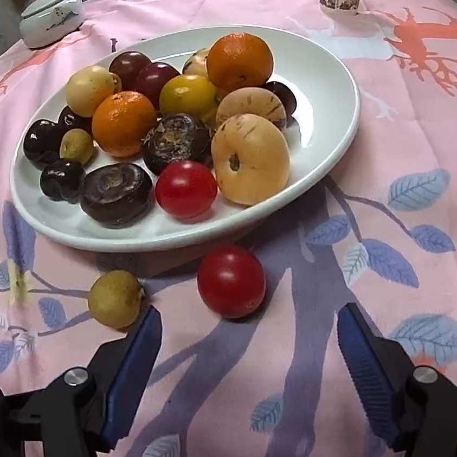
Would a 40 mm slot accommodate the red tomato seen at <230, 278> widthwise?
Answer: yes
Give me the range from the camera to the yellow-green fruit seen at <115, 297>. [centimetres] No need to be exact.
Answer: Estimated at 14 cm.
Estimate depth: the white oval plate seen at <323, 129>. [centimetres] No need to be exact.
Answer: Roughly 20 cm from the viewpoint.
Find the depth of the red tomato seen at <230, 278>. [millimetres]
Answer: The depth is 137 mm.
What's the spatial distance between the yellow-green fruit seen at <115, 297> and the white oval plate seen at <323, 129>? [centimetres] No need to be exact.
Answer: It comes to 15 cm.
